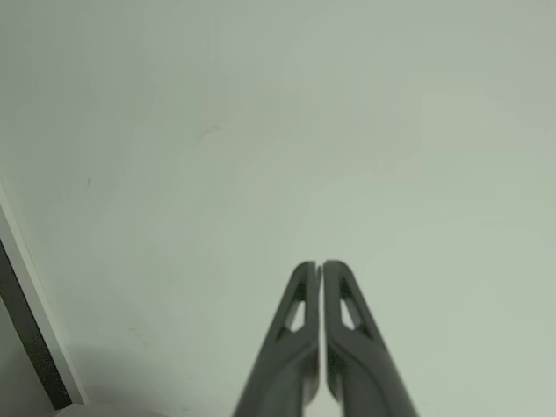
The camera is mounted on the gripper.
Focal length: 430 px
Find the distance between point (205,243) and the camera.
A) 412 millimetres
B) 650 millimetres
B)

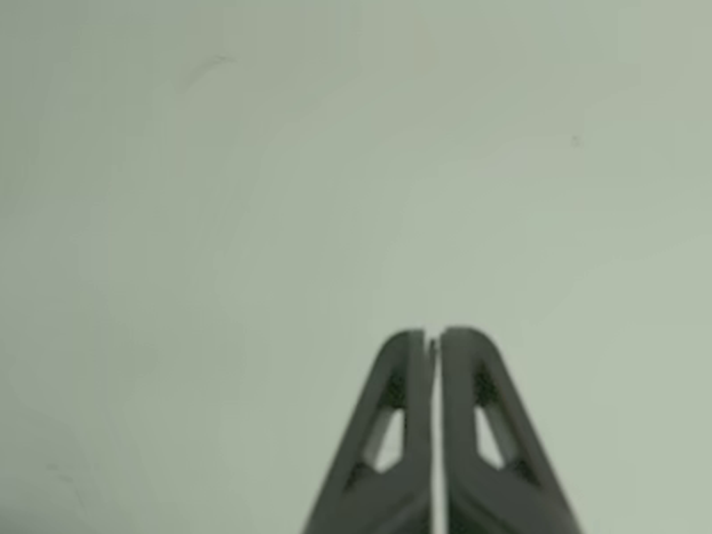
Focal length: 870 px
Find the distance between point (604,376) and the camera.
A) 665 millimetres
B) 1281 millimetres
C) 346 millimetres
A)

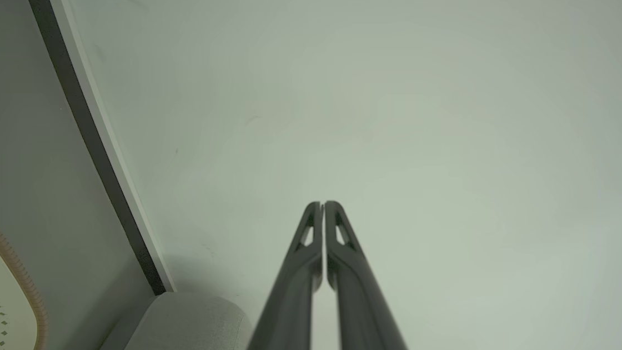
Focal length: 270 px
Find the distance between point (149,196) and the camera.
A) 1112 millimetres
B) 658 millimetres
B)

